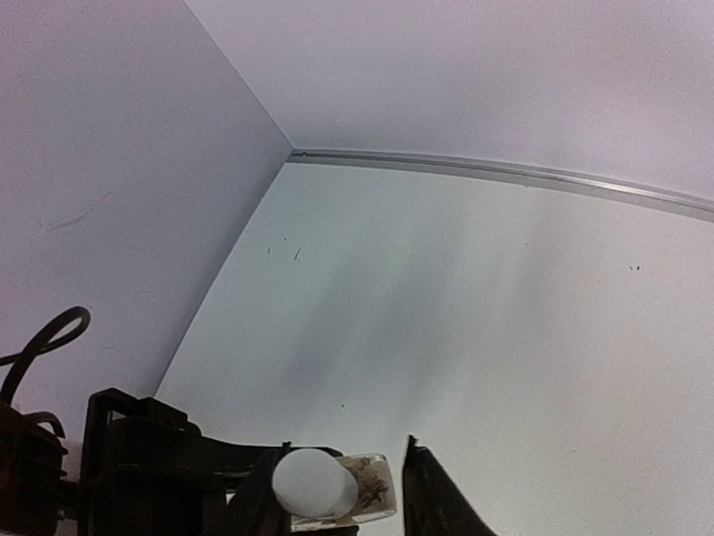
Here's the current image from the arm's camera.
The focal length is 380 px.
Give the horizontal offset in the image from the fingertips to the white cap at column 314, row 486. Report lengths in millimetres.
left 11 mm
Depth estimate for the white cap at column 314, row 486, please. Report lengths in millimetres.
82 mm
